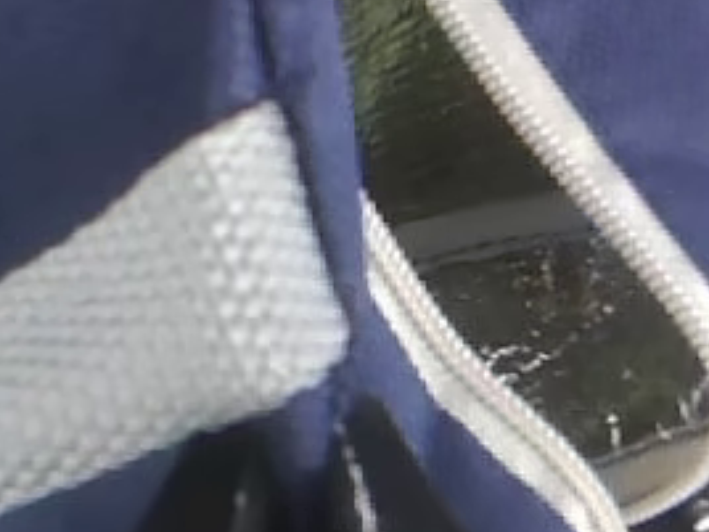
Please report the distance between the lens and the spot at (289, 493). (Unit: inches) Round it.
Looks like 4 inches.

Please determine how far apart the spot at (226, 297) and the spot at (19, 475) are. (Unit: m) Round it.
About 0.02 metres apart.

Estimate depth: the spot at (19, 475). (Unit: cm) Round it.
11 centimetres or so.

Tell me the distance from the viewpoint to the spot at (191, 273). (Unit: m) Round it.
0.10 metres.

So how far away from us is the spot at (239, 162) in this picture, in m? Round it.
0.10 metres.

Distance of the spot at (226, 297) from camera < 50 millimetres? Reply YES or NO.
NO

